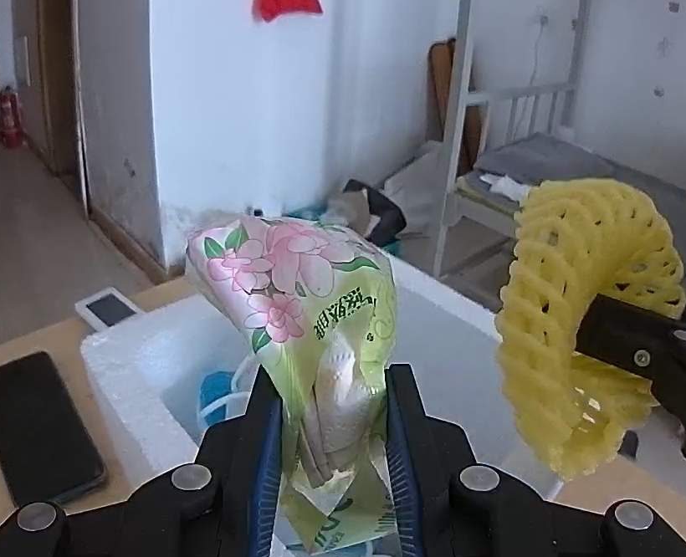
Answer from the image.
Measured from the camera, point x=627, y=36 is 174.6 centimetres away.
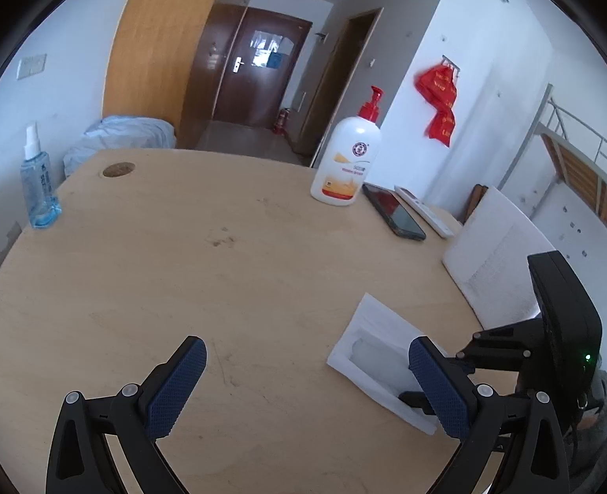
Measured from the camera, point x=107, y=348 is 11.8 centimetres away.
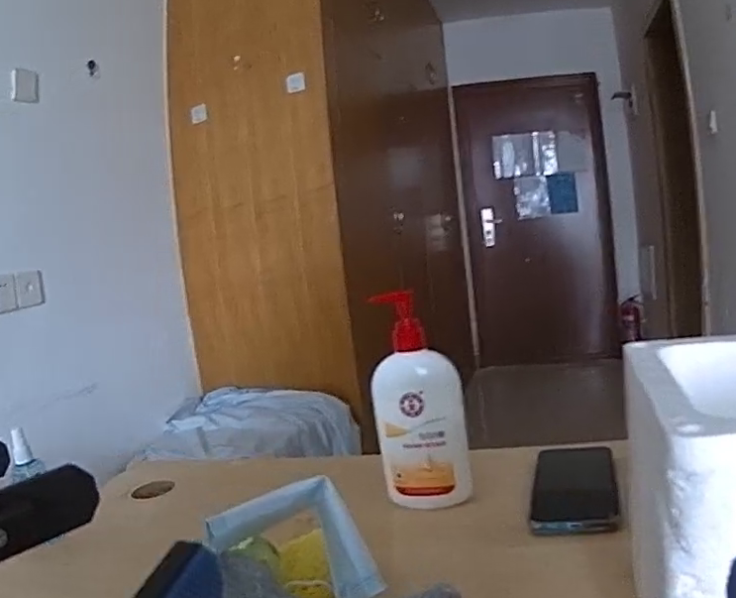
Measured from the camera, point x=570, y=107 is 393.6 centimetres away.
